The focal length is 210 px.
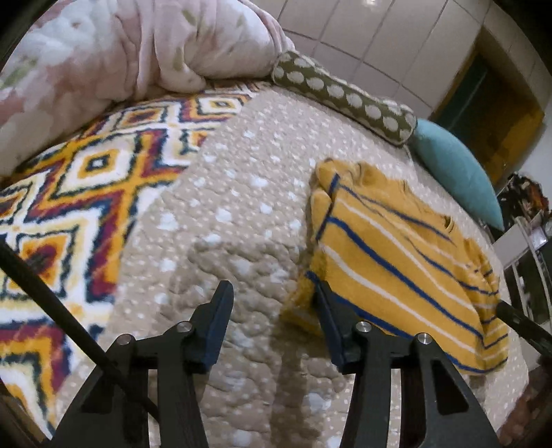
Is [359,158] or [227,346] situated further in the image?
[359,158]

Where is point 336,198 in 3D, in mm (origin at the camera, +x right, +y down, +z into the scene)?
(47, -25, 153)

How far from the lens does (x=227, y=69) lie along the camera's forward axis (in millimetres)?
346

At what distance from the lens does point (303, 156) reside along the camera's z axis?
0.883 ft

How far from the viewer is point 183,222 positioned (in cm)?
15.5

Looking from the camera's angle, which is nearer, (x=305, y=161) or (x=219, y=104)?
(x=305, y=161)

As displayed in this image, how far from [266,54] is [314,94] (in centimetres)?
16.1

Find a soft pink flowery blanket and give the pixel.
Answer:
(131, 52)

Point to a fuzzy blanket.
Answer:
(76,193)

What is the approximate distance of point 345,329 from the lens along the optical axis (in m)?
0.076

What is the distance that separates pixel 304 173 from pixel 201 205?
0.132m

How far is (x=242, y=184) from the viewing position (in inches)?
7.88

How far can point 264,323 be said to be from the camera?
0.426 feet

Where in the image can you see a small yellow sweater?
(400, 262)

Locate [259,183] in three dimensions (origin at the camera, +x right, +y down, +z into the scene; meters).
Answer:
(-0.014, -0.048, 0.208)

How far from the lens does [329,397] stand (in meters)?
0.107

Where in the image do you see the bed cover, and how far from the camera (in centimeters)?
(242, 214), 17.8 centimeters

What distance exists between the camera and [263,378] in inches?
4.13

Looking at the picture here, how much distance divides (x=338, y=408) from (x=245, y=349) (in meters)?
0.079

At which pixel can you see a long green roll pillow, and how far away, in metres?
[345,100], 0.431 metres

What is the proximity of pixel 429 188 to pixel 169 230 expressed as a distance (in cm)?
53.1

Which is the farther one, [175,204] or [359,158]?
[359,158]

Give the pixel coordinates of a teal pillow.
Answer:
(455, 172)
